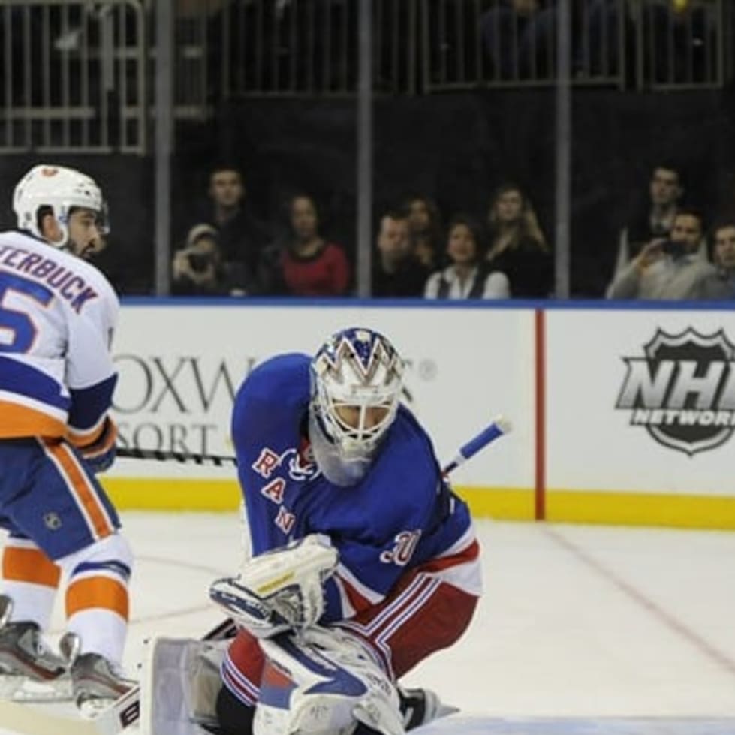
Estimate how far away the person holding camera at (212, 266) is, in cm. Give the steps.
Opposite edges: (171, 278), (250, 278)
True size ≈ 25.5 cm
Size in pixels = 250 − 171 = 79 px
Focal length ≈ 5500 px
Depth = focal length × true size / size in pixels = 5500 × 25.5 / 79 = 1775.3 cm
